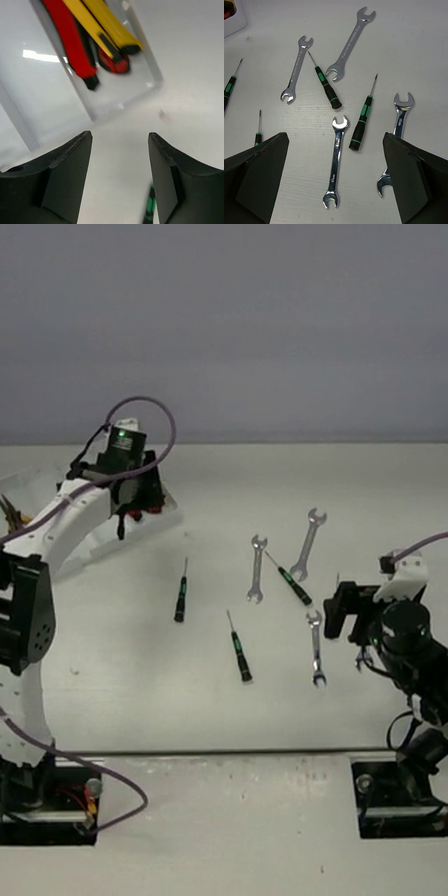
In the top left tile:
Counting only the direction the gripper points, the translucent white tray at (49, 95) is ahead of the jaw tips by eight centimetres.
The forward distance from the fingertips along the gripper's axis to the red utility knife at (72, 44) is eleven centimetres.
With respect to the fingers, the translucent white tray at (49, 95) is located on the left.
